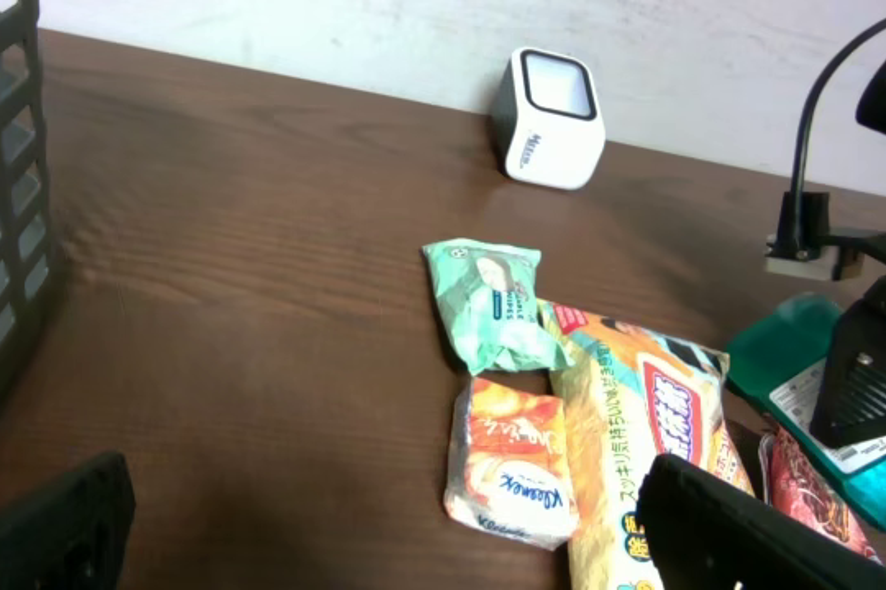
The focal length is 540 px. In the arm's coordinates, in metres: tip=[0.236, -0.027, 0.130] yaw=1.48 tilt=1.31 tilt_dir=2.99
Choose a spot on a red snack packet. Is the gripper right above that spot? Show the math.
Red snack packet: at (799, 494)
Going straight down, the gripper lands: below the picture
Gap right in the picture ≈ 0.259 m
Gap up in the picture ≈ 0.093 m
Picture right, in the arm's axes = (cos(yaw), sin(yaw)) = (cos(1.48), sin(1.48)) = (0.091, 0.996)
Picture up, in the arm's axes = (-sin(yaw), cos(yaw)) = (-0.996, 0.091)
Move = gap right × picture right + gap up × picture up = 0.259 × (0.091, 0.996) + 0.093 × (-0.996, 0.091) = (-0.069, 0.266) m
New position = tip + move = (0.236, -0.027) + (-0.069, 0.266) = (0.167, 0.239) m
Distance to move = √((-0.069)² + 0.266²) = 0.275 m
Lined up (within 0.02 m)? 0.275 ≥ 0.02, so no
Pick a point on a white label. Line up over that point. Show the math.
White label: at (793, 395)
Going straight down, the gripper lands: below the picture
Gap right in the picture ≈ 0.283 m
Gap up in the picture ≈ 0.152 m
Picture right, in the arm's axes = (cos(yaw), sin(yaw)) = (cos(1.48), sin(1.48)) = (0.091, 0.996)
Picture up, in the arm's axes = (-sin(yaw), cos(yaw)) = (-0.996, 0.091)
Move = gap right × picture right + gap up × picture up = 0.283 × (0.091, 0.996) + 0.152 × (-0.996, 0.091) = (-0.126, 0.296) m
New position = tip + move = (0.236, -0.027) + (-0.126, 0.296) = (0.110, 0.269) m
Distance to move = √((-0.126)² + 0.296²) = 0.322 m
Lined up before moving (within 0.02 m)? 0.322 ≥ 0.02, so no
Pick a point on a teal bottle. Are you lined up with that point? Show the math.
Teal bottle: at (778, 351)
Going straight down, the gripper lands: below the picture
Gap right in the picture ≈ 0.283 m
Gap up in the picture ≈ 0.180 m
Picture right, in the arm's axes = (cos(yaw), sin(yaw)) = (cos(1.48), sin(1.48)) = (0.091, 0.996)
Picture up, in the arm's axes = (-sin(yaw), cos(yaw)) = (-0.996, 0.091)
Move = gap right × picture right + gap up × picture up = 0.283 × (0.091, 0.996) + 0.180 × (-0.996, 0.091) = (-0.154, 0.298) m
New position = tip + move = (0.236, -0.027) + (-0.154, 0.298) = (0.082, 0.271) m
Distance to move = √((-0.154)² + 0.298²) = 0.335 m
Lined up (within 0.02 m)? 0.335 ≥ 0.02, so no
